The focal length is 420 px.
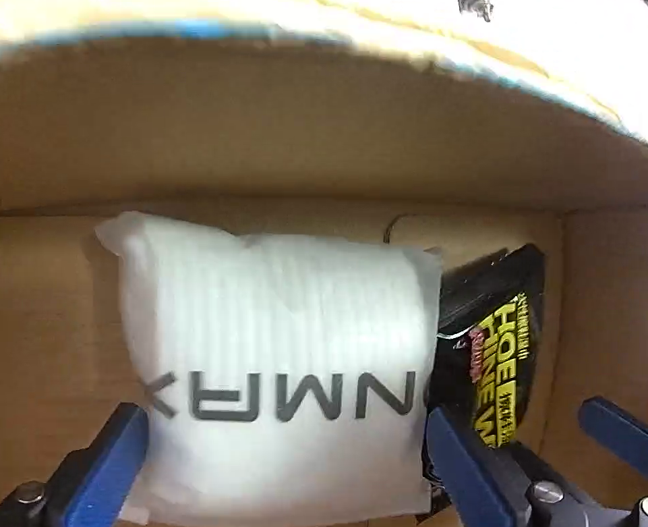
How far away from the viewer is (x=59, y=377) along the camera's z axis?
136 millimetres

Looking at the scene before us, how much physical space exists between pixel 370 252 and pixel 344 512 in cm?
9.3

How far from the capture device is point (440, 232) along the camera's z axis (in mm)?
174

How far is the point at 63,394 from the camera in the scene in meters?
0.14

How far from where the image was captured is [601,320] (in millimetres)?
181

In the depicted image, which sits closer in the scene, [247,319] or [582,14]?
[247,319]

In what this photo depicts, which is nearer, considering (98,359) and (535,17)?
(98,359)

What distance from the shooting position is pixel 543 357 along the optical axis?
206 mm

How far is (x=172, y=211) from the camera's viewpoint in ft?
0.44

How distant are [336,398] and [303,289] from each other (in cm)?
3.4

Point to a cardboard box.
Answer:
(215,131)

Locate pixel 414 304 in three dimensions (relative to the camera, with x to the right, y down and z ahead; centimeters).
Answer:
(3.0, 1.3, 13.5)

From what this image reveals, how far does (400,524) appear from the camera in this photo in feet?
0.64

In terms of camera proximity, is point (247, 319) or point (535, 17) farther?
point (535, 17)

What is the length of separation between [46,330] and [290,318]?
10.0 centimetres

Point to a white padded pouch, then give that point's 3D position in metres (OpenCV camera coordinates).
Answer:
(283, 367), at (-0.011, 0.029, 0.115)

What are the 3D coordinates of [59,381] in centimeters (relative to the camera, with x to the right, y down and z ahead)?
(-10.5, 4.6, 13.6)

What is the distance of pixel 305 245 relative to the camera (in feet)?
0.45

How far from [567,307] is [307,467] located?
170 millimetres
